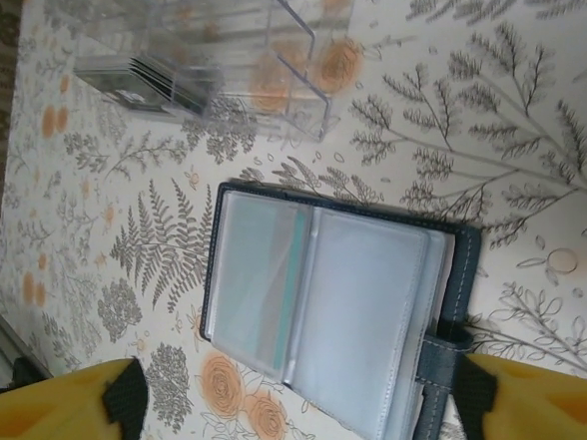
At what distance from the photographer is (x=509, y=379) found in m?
0.074

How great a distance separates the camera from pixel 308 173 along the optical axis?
0.212 metres

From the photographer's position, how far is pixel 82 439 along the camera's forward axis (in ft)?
0.219

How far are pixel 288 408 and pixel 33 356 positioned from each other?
390mm

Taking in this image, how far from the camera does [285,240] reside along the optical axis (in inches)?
8.16

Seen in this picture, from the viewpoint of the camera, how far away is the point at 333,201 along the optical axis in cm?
19.9

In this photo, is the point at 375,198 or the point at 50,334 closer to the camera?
the point at 375,198

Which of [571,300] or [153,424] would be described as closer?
[571,300]

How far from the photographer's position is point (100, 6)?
0.383m

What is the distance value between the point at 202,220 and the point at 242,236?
0.052 meters

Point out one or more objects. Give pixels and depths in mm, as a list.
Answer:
- card holder (363,306): 176 mm

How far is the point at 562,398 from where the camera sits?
0.070 metres

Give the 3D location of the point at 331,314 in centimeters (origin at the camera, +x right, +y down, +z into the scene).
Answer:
(1.8, 4.6, 18.7)

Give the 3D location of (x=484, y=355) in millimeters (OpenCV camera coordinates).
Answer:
(43, 31, 86)

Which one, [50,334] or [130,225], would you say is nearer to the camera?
[130,225]

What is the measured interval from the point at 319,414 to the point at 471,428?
12.9 centimetres

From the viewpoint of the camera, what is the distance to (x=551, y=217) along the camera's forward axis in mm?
141

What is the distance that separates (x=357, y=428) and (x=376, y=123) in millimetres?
142
